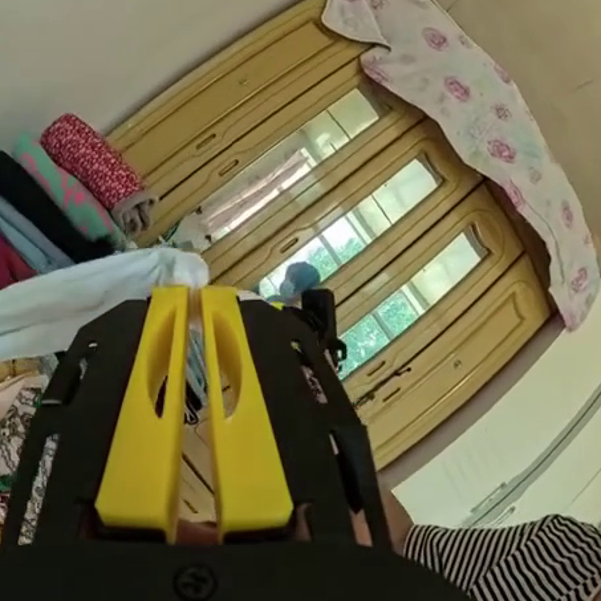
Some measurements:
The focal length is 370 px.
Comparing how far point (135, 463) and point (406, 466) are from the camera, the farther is point (406, 466).
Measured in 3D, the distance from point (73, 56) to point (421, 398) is 1.88 m.
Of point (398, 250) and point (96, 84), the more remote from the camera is point (398, 250).
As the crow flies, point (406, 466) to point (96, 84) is 1.98 m.
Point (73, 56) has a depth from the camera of 0.78 m.
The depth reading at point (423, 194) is 1.68 m.
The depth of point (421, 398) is 1.70 m.
